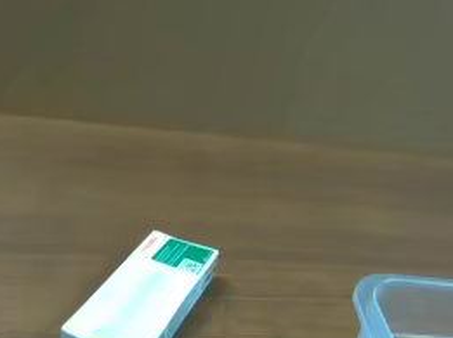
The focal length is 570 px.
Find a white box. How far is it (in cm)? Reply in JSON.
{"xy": [117, 335], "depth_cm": 30.5}
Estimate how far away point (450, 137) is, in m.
0.65
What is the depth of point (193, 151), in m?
0.58
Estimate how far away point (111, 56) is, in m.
0.57
